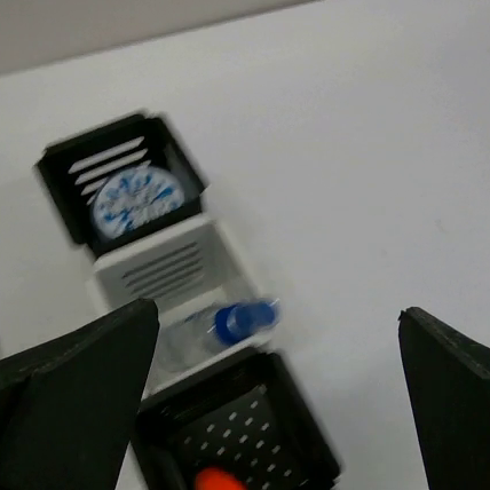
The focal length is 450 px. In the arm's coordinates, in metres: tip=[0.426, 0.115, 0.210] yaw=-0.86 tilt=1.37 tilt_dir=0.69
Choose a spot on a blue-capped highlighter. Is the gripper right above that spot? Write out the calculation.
Blue-capped highlighter: pixel (243, 321)
Going straight down, the gripper lands at: (264, 394)
Error right in the image ≈ -0.014 m
Error up in the image ≈ 0.029 m
Image right, in the arm's axes = (cos(yaw), sin(yaw)) = (cos(-0.86), sin(-0.86)) = (0.652, -0.758)
Image up, in the arm's axes = (-sin(yaw), cos(yaw)) = (0.758, 0.652)
Move = error right · image right + error up · image up = -0.014 · (0.652, -0.758) + 0.029 · (0.758, 0.652) = (0.013, 0.030) m
Goal = tip + move = (0.426, 0.115) + (0.013, 0.030) = (0.439, 0.145) m
Distance to move = √(0.013² + 0.030²) = 0.033 m
Lined up (within 0.02 m)? 0.033 ≥ 0.02, so no
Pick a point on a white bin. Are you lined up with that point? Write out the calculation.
White bin: pixel (158, 276)
Going straight down, the gripper lands at: (264, 394)
Error right in the image ≈ -0.072 m
Error up in the image ≈ 0.073 m
Image right, in the arm's axes = (cos(yaw), sin(yaw)) = (cos(-0.86), sin(-0.86)) = (0.652, -0.758)
Image up, in the arm's axes = (-sin(yaw), cos(yaw)) = (0.758, 0.652)
Move = error right · image right + error up · image up = -0.072 · (0.652, -0.758) + 0.073 · (0.758, 0.652) = (0.008, 0.102) m
Goal = tip + move = (0.426, 0.115) + (0.008, 0.102) = (0.434, 0.217) m
Distance to move = √(0.008² + 0.102²) = 0.102 m
Lined up (within 0.02 m)? 0.102 ≥ 0.02, so no
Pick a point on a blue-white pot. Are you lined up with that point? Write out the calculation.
Blue-white pot: pixel (135, 199)
Going straight down, the gripper lands at: (264, 394)
Error right in the image ≈ -0.094 m
Error up in the image ≈ 0.127 m
Image right, in the arm's axes = (cos(yaw), sin(yaw)) = (cos(-0.86), sin(-0.86)) = (0.652, -0.758)
Image up, in the arm's axes = (-sin(yaw), cos(yaw)) = (0.758, 0.652)
Move = error right · image right + error up · image up = -0.094 · (0.652, -0.758) + 0.127 · (0.758, 0.652) = (0.035, 0.154) m
Goal = tip + move = (0.426, 0.115) + (0.035, 0.154) = (0.461, 0.269) m
Distance to move = √(0.035² + 0.154²) = 0.158 m
Lined up (within 0.02 m)? 0.158 ≥ 0.02, so no
